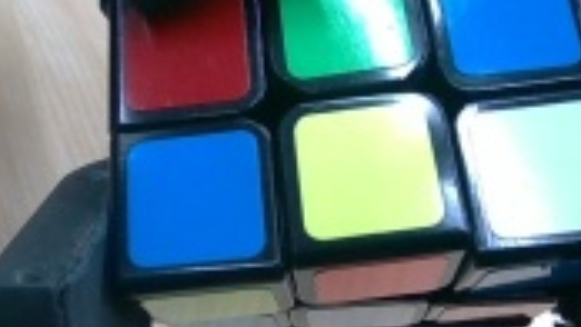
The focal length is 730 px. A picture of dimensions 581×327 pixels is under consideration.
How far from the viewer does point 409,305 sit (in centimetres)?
9.1

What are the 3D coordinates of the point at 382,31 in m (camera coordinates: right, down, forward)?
(0.011, -0.015, 0.084)

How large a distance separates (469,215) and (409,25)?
0.02 meters

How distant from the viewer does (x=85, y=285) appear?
7.0cm

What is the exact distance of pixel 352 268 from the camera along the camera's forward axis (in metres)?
0.08

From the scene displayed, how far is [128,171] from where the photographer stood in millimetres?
80

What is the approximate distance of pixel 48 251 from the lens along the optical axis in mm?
71

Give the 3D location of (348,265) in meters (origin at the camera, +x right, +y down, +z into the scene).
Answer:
(0.006, 0.011, 0.076)

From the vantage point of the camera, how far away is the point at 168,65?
3.33 inches

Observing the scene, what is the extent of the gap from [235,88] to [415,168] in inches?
0.88

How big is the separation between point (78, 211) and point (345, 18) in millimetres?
37

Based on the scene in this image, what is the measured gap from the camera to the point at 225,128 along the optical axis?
0.266 ft

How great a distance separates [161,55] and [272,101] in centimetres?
1.5

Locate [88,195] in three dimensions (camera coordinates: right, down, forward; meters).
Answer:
(-0.023, 0.004, 0.083)

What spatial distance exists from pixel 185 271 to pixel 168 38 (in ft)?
0.09

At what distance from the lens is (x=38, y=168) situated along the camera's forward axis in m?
0.23

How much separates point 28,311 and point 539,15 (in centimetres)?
6.3

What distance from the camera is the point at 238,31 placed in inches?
3.32
